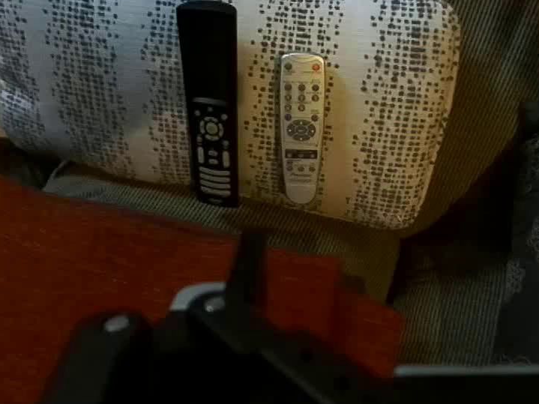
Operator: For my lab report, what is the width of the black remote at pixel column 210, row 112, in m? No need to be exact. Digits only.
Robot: 0.06
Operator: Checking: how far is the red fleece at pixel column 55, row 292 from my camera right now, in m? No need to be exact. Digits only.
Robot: 0.56
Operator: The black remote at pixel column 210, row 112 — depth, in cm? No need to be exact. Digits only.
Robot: 58
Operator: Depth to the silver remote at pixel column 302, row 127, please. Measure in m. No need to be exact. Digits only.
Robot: 0.58
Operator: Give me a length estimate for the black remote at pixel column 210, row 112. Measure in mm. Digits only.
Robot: 228
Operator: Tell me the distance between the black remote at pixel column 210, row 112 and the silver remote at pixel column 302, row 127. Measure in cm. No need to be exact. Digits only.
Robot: 10
